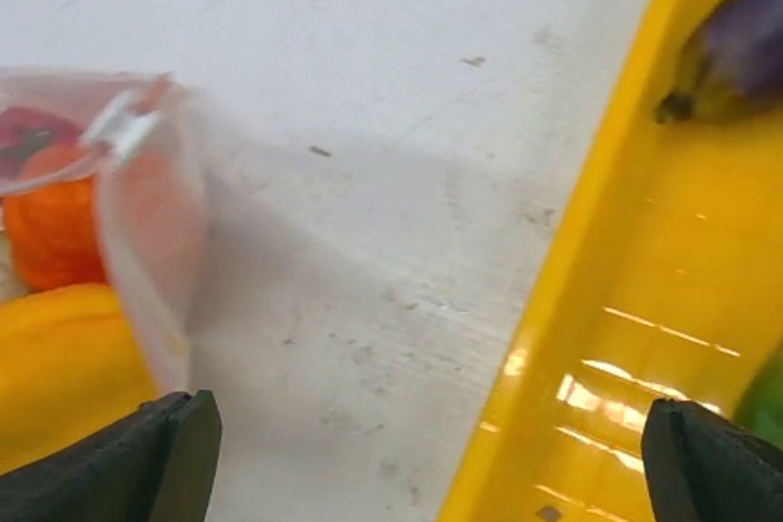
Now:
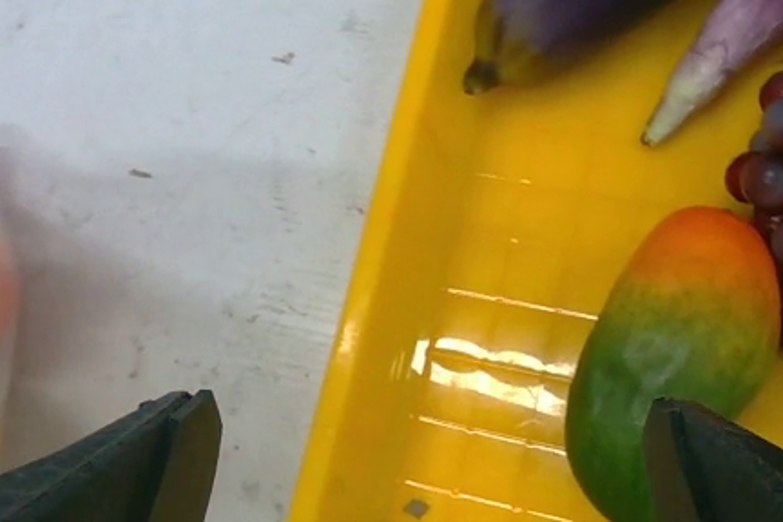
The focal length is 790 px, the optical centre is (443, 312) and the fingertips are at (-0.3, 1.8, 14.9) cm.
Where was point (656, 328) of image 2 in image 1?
out of view
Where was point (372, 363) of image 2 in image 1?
[538, 369]
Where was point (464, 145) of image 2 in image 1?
[644, 172]
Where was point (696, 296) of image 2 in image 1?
out of view
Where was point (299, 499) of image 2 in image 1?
[455, 488]
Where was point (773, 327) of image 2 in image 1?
out of view
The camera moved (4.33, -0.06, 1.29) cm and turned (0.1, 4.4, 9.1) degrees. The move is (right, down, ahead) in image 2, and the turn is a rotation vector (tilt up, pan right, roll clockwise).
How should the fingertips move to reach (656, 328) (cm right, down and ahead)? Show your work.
Match in image 1: out of view, so can't triangulate
Depth ≈ 27.1 cm
Right of the camera = (x − centre x) × depth ÷ focal length = (656 − 443) × 27.1 ÷ 790 = 7.3 cm
Down from the camera = (y − centre y) × depth ÷ focal length = (328 − 312) × 27.1 ÷ 790 = 0.5 cm
From the fingertips = (right, down, depth) − fingertips = (7.3, 0.5, 27.1) − (-0.3, 1.8, 14.9) = (7.6, -1.3, 12.2) cm
Would closing now pinch that exact spot? no
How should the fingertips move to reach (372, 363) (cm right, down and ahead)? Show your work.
Match in image 1: (538, 369)
Lens distortion: small
Without the rotation = (538, 369) rotated by (-0.1, -4.4, -9.1) degrees = (485, 359)
Shift in x = 485 − 372 = 113 px
Pixels from centre = 485 − 443 = 42 px
Depth = (focal length × move right − pixels from centre × move ahead) ÷ shift = (790 × 4.33 − 42 × 1.29) ÷ 113 = (3420.7 − 54.18) ÷ 113 = 3366.52 ÷ 113 = 29.8 cm
Right of the camera = (x − centre x) × depth ÷ focal length = (372 − 443) × 29.8 ÷ 790 = -2.7 cm
Down from the camera = (y − centre y) × depth ÷ focal length = (363 − 312) × 29.8 ÷ 790 = 1.9 cm
From the fingertips = (right, down, depth) − fingertips = (-2.7, 1.9, 29.8) − (-0.3, 1.8, 14.9) = (-2.4, 0.1, 14.9) cm
Would closing now pinch that exact spot? no
